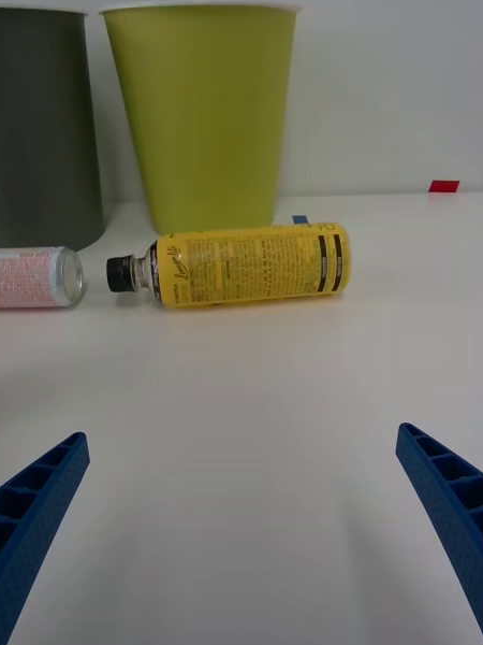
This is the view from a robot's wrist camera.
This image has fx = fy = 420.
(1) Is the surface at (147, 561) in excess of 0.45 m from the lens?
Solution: No.
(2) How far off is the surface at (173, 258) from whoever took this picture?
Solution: About 33.8 cm.
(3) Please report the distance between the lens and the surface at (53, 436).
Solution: About 25.6 cm.
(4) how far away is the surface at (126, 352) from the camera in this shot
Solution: About 32.5 cm.
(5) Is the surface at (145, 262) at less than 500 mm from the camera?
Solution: Yes.
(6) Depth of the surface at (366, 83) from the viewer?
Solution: About 55.7 cm.
